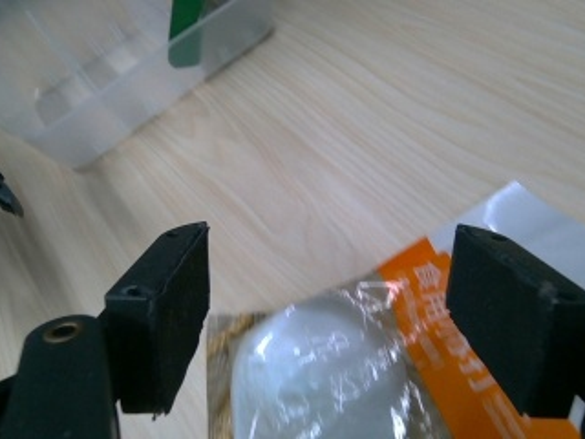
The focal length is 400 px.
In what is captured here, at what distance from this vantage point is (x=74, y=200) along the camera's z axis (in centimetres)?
30.2

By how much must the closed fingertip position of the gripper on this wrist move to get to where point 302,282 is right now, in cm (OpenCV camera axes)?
(-0.2, 3.0, 11.9)

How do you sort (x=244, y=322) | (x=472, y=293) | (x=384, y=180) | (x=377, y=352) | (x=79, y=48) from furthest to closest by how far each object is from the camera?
(x=79, y=48)
(x=384, y=180)
(x=244, y=322)
(x=377, y=352)
(x=472, y=293)

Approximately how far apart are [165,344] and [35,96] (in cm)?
39.3

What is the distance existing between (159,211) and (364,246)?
14.5 centimetres

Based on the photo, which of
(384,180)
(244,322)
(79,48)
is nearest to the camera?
(244,322)

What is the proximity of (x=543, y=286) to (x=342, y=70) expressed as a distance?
271 millimetres

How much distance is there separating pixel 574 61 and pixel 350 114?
153mm

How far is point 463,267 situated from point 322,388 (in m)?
0.100

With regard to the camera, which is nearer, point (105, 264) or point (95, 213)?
point (105, 264)

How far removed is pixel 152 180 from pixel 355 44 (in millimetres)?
192

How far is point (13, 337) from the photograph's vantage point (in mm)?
256

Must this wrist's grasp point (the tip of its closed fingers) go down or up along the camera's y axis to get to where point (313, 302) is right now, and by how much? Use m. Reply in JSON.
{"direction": "down", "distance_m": 0.033}

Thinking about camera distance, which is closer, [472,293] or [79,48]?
[472,293]

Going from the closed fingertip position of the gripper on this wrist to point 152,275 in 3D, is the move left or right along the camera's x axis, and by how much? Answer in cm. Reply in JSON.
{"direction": "left", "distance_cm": 3.4}

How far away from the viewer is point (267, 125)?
0.297 m

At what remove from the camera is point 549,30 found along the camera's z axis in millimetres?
284

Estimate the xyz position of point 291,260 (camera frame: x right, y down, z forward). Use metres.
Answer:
(-0.001, 0.025, 0.240)

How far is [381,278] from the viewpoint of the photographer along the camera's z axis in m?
0.193

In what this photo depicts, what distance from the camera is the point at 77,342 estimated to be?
6.1 cm

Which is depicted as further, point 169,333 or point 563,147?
point 563,147

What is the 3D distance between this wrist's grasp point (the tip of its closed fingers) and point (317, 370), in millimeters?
85

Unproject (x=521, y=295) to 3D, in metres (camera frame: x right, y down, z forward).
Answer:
(0.042, 0.014, 0.073)

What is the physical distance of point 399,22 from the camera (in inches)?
12.61

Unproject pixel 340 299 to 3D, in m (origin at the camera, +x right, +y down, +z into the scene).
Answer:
(0.023, 0.038, 0.189)

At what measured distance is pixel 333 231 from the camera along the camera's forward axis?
0.798 feet

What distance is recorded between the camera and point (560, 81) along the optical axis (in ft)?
0.856
